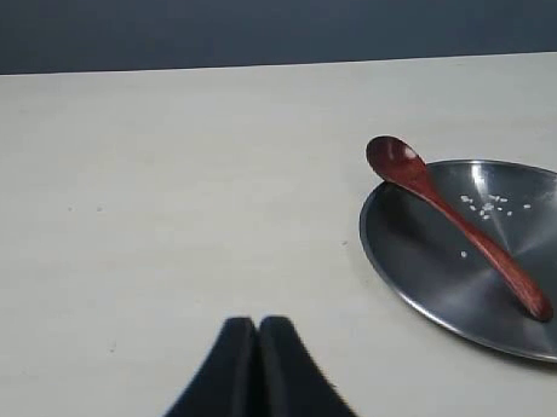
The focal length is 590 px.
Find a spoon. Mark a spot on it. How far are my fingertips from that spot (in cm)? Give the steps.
Where the fingertips would meet: at (257, 362), depth: about 12.0 cm
Spoon: at (392, 158), depth: about 44.5 cm
Forward = object depth - fingertip depth = 44.5 - 12.0 = 32.5 cm
Right of the fingertips: about 10.5 cm
Down from the fingertips: about -6.6 cm
Total distance = sqrt(forward^2 + right^2 + down^2) = sqrt(32.5^2 + 10.5^2 + (-6.6)^2) = 34.8 cm
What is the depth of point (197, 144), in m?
0.520
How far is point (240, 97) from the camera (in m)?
0.601
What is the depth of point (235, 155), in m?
0.506
